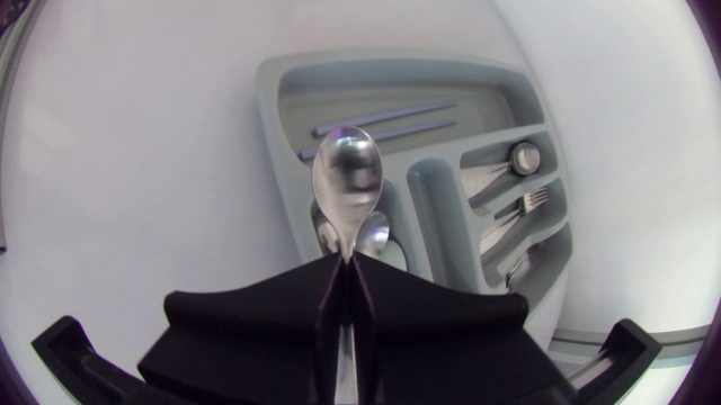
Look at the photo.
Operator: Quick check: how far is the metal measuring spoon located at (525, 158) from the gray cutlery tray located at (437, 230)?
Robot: roughly 19.9 centimeters
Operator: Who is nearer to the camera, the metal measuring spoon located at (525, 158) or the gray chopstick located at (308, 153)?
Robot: the gray chopstick
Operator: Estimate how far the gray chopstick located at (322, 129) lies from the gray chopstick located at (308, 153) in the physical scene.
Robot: roughly 2.2 centimeters
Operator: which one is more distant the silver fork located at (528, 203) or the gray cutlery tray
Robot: the silver fork
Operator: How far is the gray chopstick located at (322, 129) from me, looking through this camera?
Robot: roughly 18.3 centimeters
